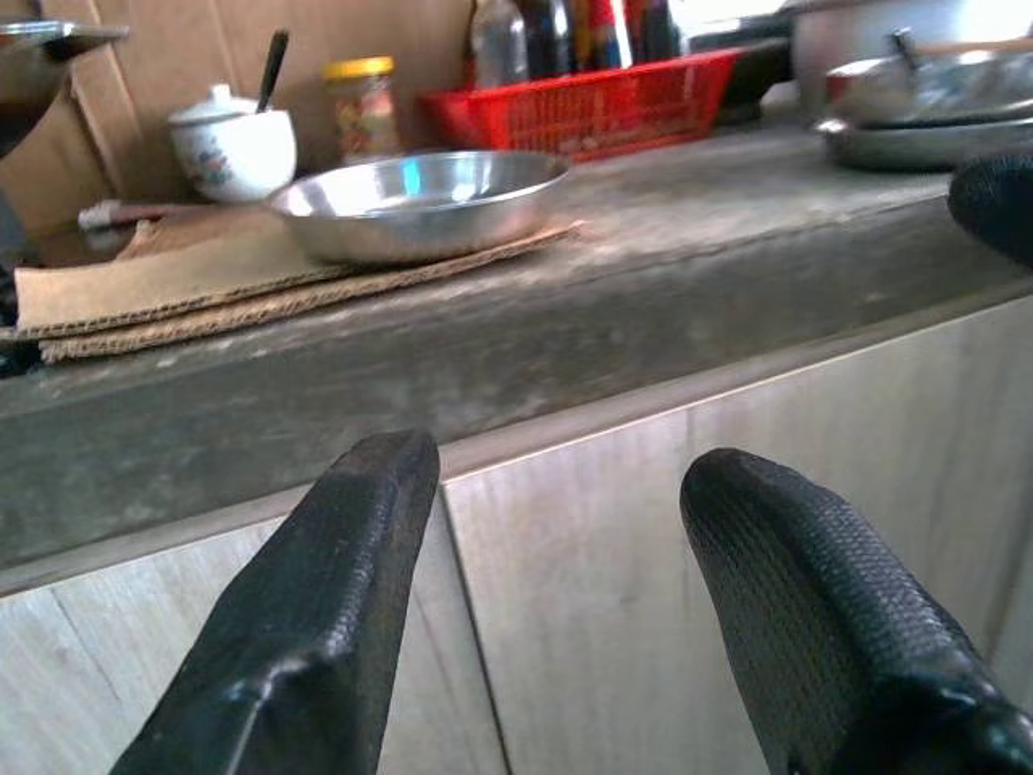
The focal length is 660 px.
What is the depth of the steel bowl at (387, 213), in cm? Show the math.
Actual size ≈ 14.5 cm
Endpoints: (293, 227), (558, 189)
Size in the image = √((558 − 293)² + (227 − 189)²) = 268 px
Depth = focal length × actual size / size in the image = 660 × 14.5 / 268 = 35.7 cm
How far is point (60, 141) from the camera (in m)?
0.699
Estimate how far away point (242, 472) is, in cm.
32.6
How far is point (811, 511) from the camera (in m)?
0.074
